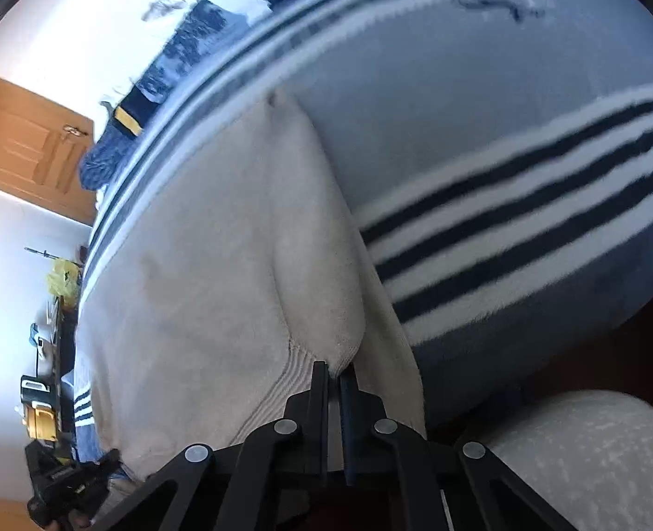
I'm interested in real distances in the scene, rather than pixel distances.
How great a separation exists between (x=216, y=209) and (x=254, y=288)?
10.3 centimetres

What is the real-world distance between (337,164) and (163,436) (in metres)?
0.267

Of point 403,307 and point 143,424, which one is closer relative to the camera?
point 403,307

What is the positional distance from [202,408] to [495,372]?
188mm

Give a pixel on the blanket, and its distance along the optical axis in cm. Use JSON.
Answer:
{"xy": [496, 128], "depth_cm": 14.2}

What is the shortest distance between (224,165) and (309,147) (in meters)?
0.110

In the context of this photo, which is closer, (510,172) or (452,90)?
(510,172)

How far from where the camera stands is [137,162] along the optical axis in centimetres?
60.9

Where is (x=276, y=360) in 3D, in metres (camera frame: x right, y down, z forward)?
(-0.028, 0.053, 0.151)

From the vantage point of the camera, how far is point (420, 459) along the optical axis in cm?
5.7

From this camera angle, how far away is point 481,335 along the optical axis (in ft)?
0.393

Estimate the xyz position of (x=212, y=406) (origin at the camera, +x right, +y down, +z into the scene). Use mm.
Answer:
(-79, 94, 167)

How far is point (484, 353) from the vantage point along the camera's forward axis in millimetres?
117

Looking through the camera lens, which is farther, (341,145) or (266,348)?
(341,145)

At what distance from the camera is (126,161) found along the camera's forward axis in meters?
0.758

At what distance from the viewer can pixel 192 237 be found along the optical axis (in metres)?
0.246

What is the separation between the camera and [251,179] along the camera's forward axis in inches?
8.82

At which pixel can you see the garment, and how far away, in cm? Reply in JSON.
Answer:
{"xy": [204, 272], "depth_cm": 21.6}

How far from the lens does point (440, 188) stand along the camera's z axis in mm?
152
